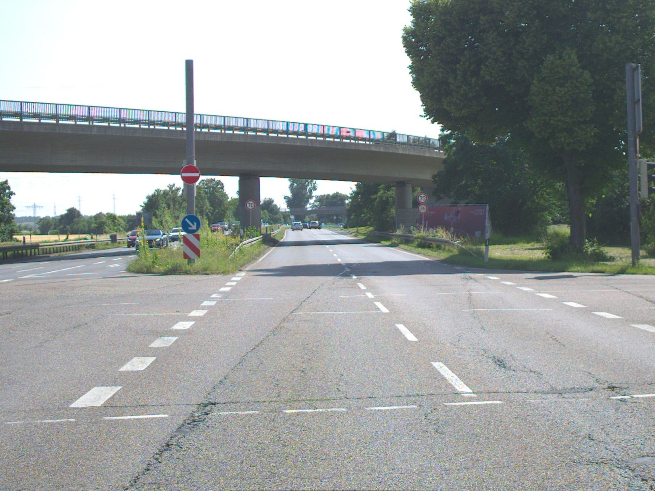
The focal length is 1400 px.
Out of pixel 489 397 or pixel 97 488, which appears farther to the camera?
pixel 489 397

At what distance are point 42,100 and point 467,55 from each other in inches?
1055

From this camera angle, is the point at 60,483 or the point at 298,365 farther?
the point at 298,365

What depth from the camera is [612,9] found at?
51562 millimetres

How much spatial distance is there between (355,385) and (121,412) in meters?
2.60

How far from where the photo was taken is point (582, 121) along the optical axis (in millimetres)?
49672

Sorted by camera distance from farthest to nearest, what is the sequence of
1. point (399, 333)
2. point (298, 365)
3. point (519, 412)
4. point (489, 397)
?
point (399, 333)
point (298, 365)
point (489, 397)
point (519, 412)

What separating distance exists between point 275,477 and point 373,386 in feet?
15.3

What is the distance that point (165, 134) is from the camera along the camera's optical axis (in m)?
78.4

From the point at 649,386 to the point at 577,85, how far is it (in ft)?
122

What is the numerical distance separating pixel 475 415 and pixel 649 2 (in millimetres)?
40915

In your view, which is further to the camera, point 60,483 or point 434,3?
point 434,3

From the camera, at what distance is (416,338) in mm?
18584

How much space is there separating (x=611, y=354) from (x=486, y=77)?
118ft

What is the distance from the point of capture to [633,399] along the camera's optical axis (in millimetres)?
12154

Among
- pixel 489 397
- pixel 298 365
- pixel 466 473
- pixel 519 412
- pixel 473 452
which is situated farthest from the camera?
pixel 298 365

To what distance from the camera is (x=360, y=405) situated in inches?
464

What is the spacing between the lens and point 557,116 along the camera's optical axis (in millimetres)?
49947

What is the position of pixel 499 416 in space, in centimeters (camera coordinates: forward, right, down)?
(1105, 135, 134)

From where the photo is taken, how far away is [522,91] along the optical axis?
52853 mm

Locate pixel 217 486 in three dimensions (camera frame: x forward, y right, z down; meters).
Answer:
(8.13, -0.64, 1.39)

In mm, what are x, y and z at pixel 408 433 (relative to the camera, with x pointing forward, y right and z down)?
(10293, 596, 1368)

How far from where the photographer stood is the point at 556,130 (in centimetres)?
5051
